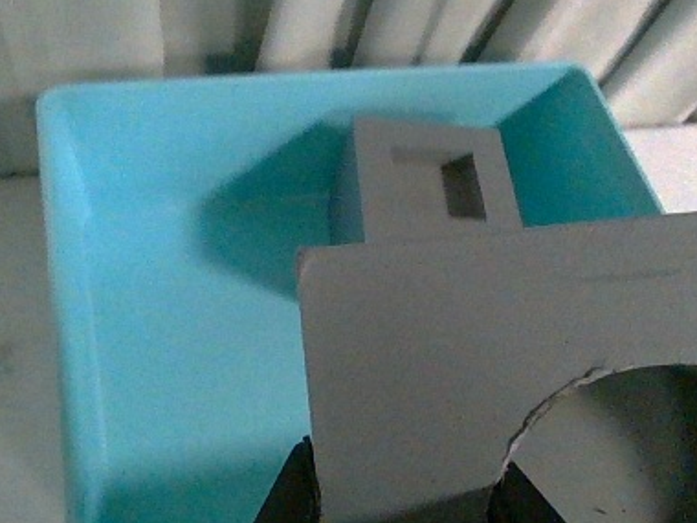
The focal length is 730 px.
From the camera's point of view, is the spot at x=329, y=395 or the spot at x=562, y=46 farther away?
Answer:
the spot at x=562, y=46
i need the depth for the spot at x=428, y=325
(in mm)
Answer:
91 millimeters
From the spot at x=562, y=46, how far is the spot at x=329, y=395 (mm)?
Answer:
431 millimeters
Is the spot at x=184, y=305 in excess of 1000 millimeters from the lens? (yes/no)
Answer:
no
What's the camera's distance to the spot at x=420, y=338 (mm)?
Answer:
90 millimeters
